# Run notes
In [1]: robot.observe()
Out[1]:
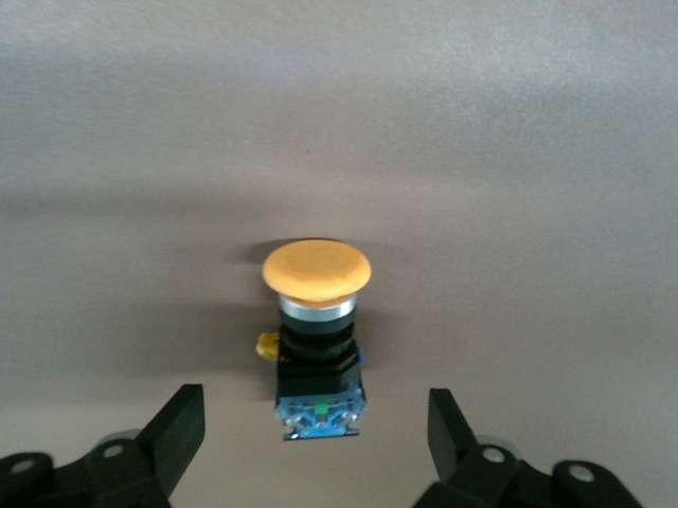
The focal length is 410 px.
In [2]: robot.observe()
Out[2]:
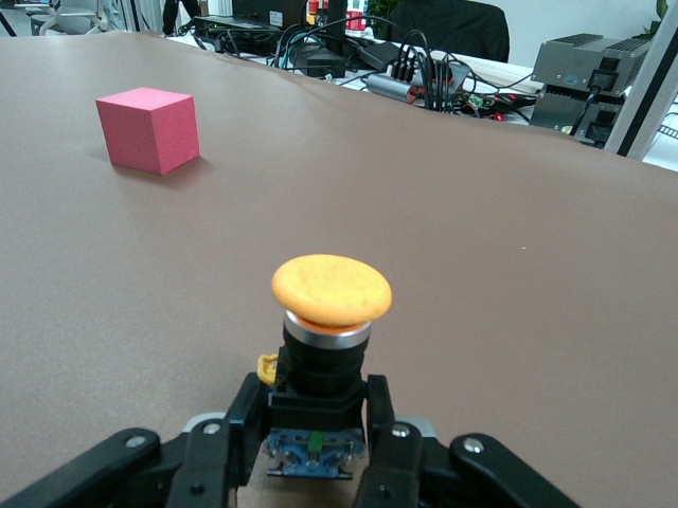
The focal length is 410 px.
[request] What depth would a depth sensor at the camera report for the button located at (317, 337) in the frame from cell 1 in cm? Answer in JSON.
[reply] {"value_cm": 15.1}
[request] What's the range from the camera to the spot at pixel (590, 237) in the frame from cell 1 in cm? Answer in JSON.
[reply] {"value_cm": 17.9}
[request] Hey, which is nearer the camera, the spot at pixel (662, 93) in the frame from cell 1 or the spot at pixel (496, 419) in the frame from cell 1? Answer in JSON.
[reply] {"value": "spot at pixel (662, 93) in the frame from cell 1"}
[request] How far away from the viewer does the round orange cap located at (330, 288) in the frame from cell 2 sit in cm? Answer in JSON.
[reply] {"value_cm": 12.0}
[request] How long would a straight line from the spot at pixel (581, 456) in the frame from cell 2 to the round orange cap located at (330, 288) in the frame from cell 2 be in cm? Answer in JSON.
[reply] {"value_cm": 14.4}
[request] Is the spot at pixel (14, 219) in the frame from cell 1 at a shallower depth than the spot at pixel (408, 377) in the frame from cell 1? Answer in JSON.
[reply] {"value": true}
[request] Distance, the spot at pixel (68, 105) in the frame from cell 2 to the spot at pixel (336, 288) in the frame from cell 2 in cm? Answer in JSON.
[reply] {"value_cm": 57.9}
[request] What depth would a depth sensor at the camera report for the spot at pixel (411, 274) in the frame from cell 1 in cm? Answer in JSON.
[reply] {"value_cm": 17.8}
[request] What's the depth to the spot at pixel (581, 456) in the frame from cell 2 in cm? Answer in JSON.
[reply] {"value_cm": 17.7}
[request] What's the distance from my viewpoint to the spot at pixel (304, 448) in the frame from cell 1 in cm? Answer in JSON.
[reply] {"value_cm": 21.1}
